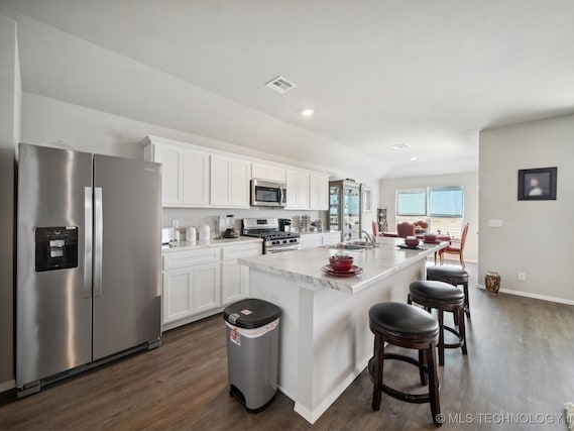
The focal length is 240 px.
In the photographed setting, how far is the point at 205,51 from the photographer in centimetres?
223

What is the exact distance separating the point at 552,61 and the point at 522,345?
2.85m

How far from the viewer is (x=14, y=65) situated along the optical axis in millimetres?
1874

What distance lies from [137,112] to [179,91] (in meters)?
0.63

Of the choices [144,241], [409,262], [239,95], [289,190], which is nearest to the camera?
[409,262]

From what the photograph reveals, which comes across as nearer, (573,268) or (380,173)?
(573,268)

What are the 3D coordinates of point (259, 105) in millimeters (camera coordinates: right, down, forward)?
(-366, -1526, 3292)

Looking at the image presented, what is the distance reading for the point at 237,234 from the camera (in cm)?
393

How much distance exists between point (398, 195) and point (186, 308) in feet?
24.1

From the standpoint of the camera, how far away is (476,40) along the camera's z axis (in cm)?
193

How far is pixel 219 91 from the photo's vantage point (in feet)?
9.66

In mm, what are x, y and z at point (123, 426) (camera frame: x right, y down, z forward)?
(-1036, 1345, 1554)

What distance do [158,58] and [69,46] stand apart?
0.71m

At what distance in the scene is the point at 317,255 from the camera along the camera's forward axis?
2135 millimetres

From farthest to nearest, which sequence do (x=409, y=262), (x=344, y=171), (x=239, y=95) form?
1. (x=344, y=171)
2. (x=239, y=95)
3. (x=409, y=262)

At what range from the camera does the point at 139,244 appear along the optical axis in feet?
7.74

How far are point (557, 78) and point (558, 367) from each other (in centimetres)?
295

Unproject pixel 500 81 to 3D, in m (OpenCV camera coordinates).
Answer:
(2.40, -1.50, 2.52)

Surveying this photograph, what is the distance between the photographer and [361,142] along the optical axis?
5013 millimetres

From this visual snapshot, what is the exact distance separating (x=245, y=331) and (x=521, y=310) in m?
3.92

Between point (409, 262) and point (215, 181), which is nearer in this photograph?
point (409, 262)

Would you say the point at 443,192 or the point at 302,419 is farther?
the point at 443,192

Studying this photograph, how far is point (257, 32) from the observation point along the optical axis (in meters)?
1.96
